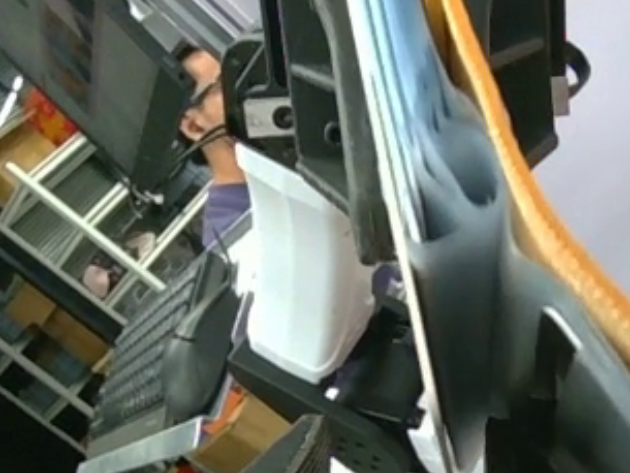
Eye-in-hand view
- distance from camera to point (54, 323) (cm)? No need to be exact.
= 470
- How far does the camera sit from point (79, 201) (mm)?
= 4546
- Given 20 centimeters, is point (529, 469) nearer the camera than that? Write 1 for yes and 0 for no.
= 1
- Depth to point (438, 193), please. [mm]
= 98
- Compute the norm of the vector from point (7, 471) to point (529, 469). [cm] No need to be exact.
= 470
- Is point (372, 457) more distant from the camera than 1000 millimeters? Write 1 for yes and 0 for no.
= 0
